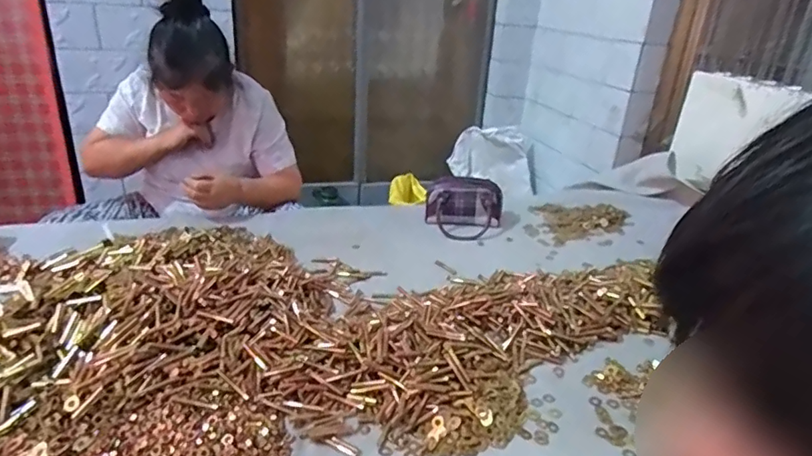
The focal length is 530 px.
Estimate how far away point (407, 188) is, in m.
1.734
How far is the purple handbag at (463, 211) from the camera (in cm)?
121.4
